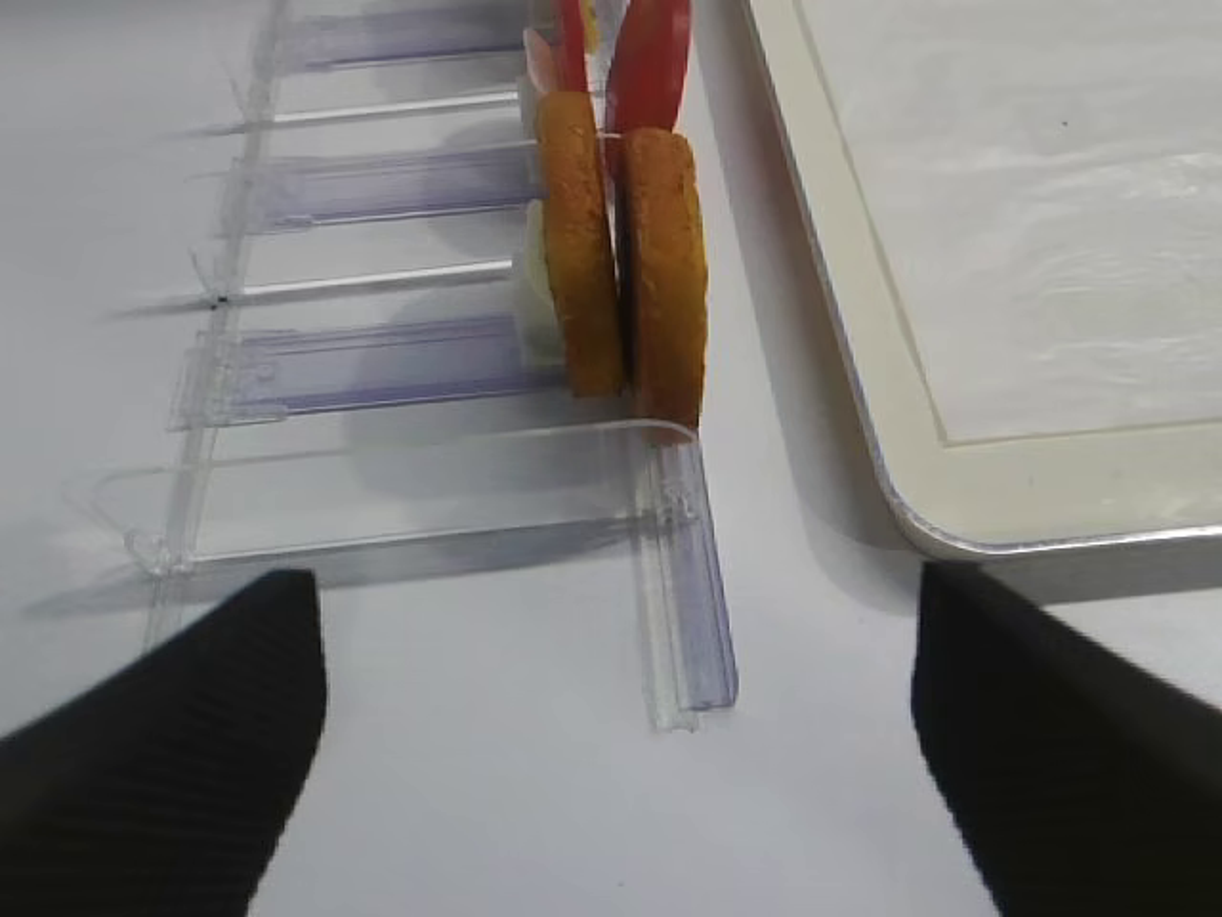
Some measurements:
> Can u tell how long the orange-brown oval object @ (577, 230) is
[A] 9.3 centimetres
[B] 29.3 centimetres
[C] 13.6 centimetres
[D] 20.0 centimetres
A
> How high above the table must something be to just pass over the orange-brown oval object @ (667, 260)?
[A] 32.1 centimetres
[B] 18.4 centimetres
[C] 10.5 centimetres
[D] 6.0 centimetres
C
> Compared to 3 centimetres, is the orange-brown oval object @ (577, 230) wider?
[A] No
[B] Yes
A
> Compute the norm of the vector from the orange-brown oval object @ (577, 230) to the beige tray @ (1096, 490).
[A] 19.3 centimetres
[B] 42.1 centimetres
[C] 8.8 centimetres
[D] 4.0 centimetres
A
